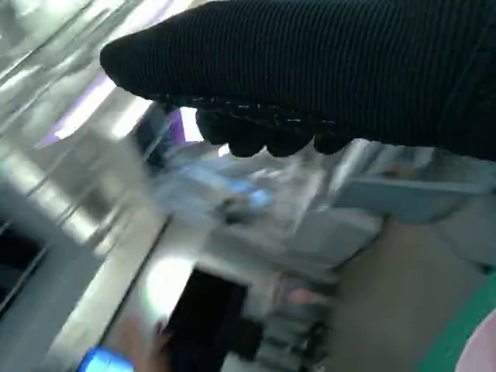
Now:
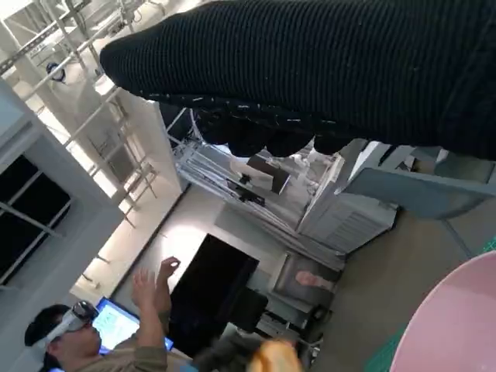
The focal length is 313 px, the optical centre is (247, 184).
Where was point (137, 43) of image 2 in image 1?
on the gripper
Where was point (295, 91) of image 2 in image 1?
on the gripper
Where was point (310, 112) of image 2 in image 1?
on the gripper
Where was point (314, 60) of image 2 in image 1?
on the gripper
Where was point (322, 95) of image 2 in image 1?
on the gripper
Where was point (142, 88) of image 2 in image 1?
on the gripper
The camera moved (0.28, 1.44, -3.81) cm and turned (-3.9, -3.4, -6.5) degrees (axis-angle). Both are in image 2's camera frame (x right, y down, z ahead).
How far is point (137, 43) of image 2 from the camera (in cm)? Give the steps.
Match in image 1: it moves with the camera, so can't triangulate
Depth by eye ≈ 8.8 cm
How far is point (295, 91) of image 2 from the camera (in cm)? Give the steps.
Match in image 1: it moves with the camera, so can't triangulate
Depth by eye ≈ 7.8 cm
